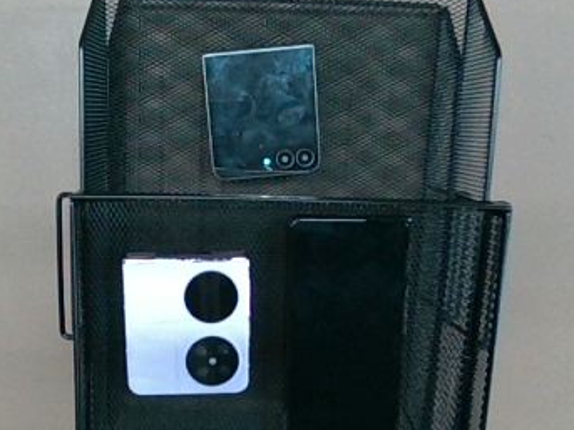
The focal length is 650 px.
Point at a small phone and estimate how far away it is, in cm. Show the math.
Pixel: (260, 112)
Edge pixels: (257, 47), (268, 176)
Span in pixels = sqrt((268 - 257)^2 + (176 - 47)^2) = 129 px
True span ≈ 8.3 cm
Depth = focal length * true span / span in pixels = 650 * 8.3 / 129 = 41.8 cm
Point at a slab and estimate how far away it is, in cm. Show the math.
Pixel: (347, 338)
Edge pixels: (285, 338), (402, 342)
Span in pixels = sqrt((402 - 285)^2 + (342 - 338)^2) = 117 px
True span ≈ 7.3 cm
Depth = focal length * true span / span in pixels = 650 * 7.3 / 117 = 40.6 cm
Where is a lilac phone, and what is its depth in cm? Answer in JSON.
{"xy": [188, 325], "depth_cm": 38.5}
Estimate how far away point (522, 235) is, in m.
0.517
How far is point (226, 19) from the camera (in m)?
0.485
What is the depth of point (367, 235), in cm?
38.4
